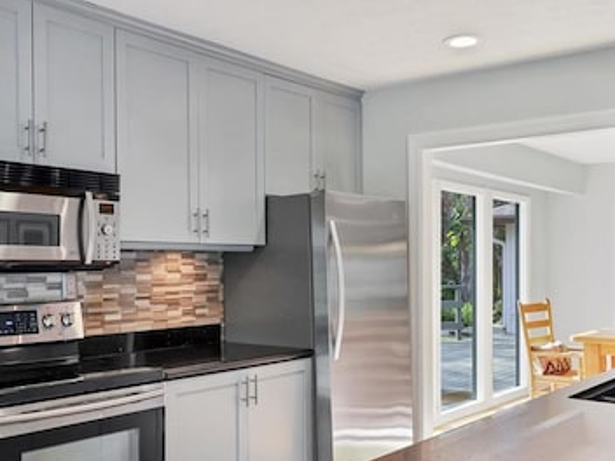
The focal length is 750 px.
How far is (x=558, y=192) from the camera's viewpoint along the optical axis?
7532 mm

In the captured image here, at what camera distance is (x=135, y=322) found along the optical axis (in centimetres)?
356

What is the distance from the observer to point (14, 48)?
2.81 m

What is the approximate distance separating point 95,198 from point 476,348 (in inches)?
160

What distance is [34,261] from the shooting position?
2.78m

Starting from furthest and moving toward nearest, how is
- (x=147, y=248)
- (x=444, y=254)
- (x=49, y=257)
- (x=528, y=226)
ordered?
(x=528, y=226), (x=444, y=254), (x=147, y=248), (x=49, y=257)

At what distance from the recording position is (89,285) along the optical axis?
11.0 feet

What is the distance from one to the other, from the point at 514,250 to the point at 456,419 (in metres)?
2.09

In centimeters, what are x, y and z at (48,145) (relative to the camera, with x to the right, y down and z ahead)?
(-100, -33, 290)

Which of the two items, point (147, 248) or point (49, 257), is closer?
point (49, 257)

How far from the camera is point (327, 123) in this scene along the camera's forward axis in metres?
4.32

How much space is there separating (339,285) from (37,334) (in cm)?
142

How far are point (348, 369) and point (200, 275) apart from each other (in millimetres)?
917

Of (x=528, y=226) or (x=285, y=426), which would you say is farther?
(x=528, y=226)

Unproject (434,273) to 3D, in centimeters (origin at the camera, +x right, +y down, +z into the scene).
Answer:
(82, 28, 480)

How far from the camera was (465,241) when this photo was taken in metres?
6.20

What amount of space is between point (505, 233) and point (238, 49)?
4.18 m

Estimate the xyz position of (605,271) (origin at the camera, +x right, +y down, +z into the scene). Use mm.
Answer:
(2993, 415, 7494)

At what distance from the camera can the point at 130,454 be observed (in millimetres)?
2786

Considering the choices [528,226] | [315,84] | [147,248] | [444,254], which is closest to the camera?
[147,248]

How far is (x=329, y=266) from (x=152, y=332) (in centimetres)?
92

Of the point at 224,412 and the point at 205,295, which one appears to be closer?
the point at 224,412

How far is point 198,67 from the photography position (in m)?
3.53
